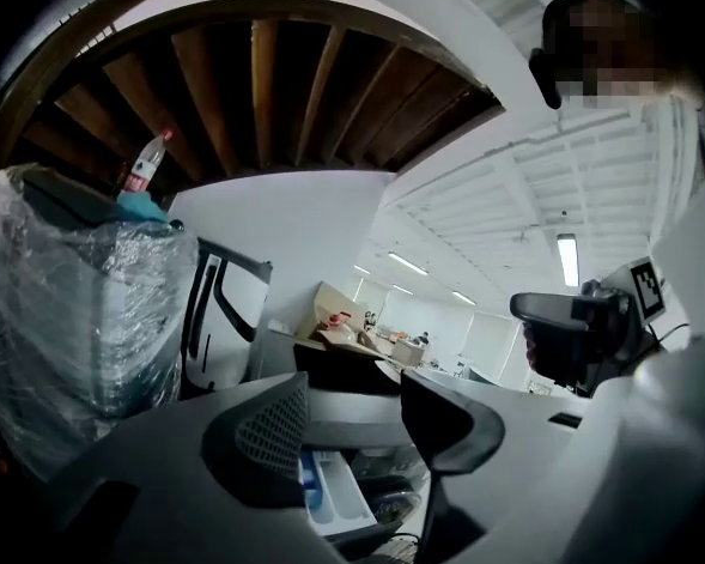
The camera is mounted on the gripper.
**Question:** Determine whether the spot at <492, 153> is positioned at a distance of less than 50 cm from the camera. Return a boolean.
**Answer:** False

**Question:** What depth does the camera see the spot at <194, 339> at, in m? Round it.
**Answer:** Approximately 0.78 m.

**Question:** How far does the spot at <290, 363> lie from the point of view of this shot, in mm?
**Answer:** Approximately 484 mm.

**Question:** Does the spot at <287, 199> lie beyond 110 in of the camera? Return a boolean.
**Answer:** False

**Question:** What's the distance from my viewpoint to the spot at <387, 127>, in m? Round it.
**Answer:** Approximately 1.14 m.

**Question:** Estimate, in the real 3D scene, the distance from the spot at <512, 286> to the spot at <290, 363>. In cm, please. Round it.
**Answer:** Approximately 468 cm.

